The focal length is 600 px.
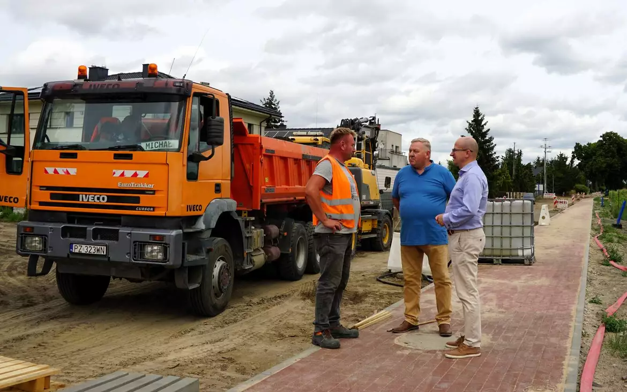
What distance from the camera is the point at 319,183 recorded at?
6.05 m

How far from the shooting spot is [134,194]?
24.0ft

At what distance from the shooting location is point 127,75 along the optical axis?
342 inches

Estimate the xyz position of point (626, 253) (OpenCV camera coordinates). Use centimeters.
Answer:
(890, 165, 1708)

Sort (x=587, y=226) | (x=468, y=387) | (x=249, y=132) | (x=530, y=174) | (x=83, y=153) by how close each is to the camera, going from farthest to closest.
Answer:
(x=530, y=174) → (x=587, y=226) → (x=249, y=132) → (x=83, y=153) → (x=468, y=387)

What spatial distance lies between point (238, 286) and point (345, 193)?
5270 millimetres

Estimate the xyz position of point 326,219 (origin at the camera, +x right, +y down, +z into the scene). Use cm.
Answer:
(13, 24, 608)

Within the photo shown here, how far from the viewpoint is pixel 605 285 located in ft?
36.5

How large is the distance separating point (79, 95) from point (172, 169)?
1.73 metres

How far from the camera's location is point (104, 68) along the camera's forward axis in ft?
27.0

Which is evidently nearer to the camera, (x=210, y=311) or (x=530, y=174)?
(x=210, y=311)

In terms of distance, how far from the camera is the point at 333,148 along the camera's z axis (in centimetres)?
632

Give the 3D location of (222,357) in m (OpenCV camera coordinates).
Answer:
(-0.95, 1.69, 6.27)

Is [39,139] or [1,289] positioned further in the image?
[1,289]

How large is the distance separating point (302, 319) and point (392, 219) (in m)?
10.1

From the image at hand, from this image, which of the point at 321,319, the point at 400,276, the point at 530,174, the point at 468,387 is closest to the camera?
the point at 468,387

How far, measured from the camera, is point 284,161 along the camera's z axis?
10.7m

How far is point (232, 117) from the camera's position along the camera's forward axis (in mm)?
8766

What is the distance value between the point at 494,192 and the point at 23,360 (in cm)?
5436

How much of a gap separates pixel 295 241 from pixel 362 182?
4.70m

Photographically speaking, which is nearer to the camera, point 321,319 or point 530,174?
point 321,319

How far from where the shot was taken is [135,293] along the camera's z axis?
9906mm

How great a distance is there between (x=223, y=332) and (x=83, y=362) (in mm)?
1841
